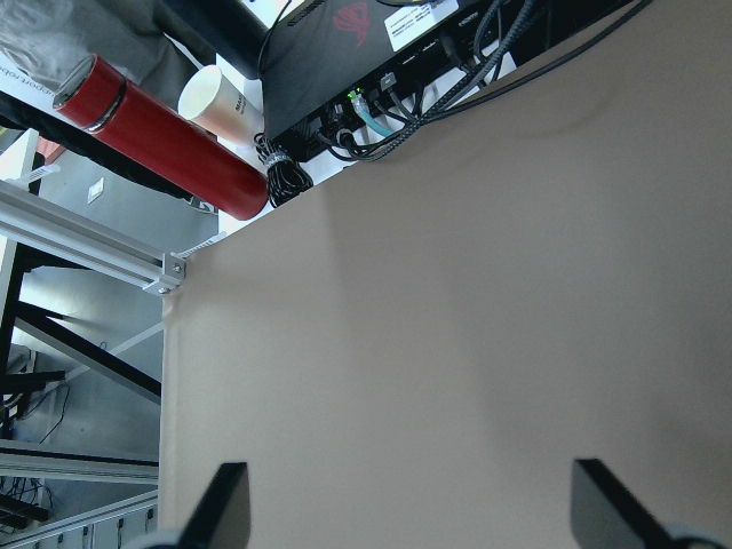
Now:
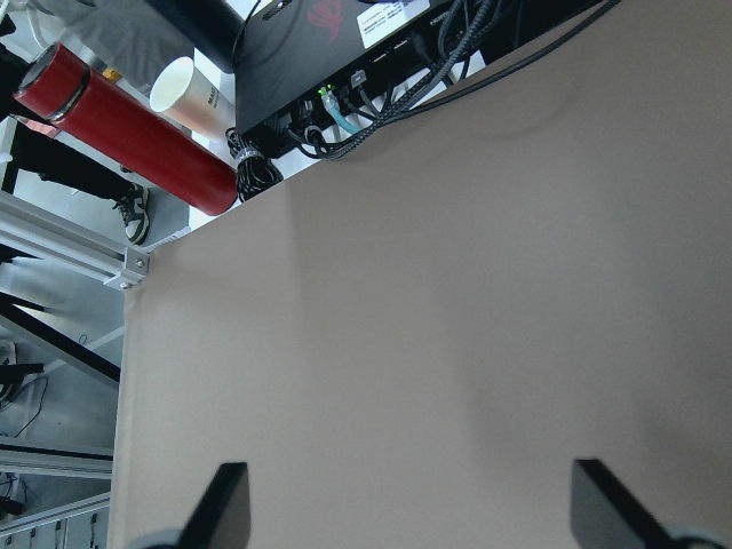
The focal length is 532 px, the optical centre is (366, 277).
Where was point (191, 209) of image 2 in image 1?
[221, 214]
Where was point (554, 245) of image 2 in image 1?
[599, 240]
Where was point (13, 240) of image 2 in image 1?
[58, 249]
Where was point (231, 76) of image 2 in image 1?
[257, 82]
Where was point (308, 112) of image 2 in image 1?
[338, 116]
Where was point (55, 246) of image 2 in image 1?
[97, 254]
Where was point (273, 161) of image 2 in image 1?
[302, 165]
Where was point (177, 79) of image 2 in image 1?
[205, 88]
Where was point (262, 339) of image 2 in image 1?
[304, 340]
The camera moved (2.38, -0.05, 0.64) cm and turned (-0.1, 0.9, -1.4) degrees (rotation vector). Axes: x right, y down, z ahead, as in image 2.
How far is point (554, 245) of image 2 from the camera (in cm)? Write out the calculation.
In image 1: (599, 240)
Lens distortion: small
Without the rotation = (599, 240) rotated by (0.1, -0.9, 1.4) degrees = (590, 245)
Shift in x = 590 - 554 = 36 px
Pixels from centre = 590 - 366 = 224 px
Depth = (focal length · move right - pixels from centre · move ahead) / shift = (532 · 2.38 - 224 · 0.64) / 36 = (1266.16 - 143.36) / 36 = 1122.8 / 36 = 31.2 cm
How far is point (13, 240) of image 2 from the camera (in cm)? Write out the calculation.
In image 1: (58, 249)
Lens distortion: small
Without the rotation = (58, 249) rotated by (0.1, -0.9, 1.4) degrees = (48, 240)
Shift in x = 48 - 13 = 35 px
Pixels from centre = 48 - 366 = -318 px
Depth = (focal length · move right - pixels from centre · move ahead) / shift = (532 · 2.38 - (-318) · 0.64) / 35 = (1266.16 - (-203.52)) / 35 = 1469.68 / 35 = 42.0 cm
